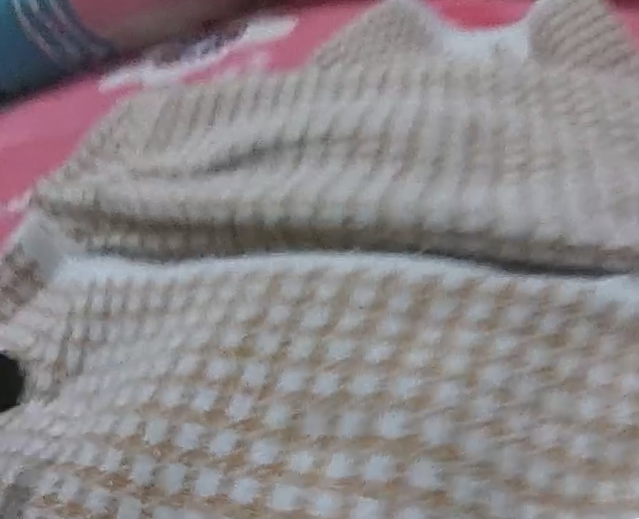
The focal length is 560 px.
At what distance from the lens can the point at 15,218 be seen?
429 mm

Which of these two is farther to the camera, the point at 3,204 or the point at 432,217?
the point at 3,204

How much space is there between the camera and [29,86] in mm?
822

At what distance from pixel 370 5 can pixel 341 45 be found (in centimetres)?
29.7

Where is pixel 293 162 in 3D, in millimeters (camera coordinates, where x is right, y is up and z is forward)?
(-14, 51, 290)

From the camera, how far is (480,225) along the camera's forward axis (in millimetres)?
227

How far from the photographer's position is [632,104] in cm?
29.2

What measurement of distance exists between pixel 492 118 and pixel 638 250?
0.113 m

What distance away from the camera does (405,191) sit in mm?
249

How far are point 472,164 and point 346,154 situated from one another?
0.208 feet

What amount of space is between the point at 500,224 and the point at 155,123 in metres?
0.261

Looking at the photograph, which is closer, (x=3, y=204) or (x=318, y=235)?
(x=318, y=235)

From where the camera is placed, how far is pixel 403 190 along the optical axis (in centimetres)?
25.1

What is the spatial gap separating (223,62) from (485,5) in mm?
327

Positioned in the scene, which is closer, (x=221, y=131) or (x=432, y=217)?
(x=432, y=217)

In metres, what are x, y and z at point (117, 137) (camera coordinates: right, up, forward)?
(-0.143, 0.090, 0.375)

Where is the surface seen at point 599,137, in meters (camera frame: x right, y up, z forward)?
(0.147, 0.072, 0.271)

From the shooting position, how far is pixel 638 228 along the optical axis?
0.712ft

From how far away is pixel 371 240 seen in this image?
0.240 metres

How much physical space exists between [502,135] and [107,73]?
663 mm

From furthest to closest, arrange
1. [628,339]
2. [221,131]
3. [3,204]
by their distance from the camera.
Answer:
[3,204] > [221,131] > [628,339]

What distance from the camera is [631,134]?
27.1cm

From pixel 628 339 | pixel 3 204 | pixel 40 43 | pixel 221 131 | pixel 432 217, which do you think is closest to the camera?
pixel 628 339
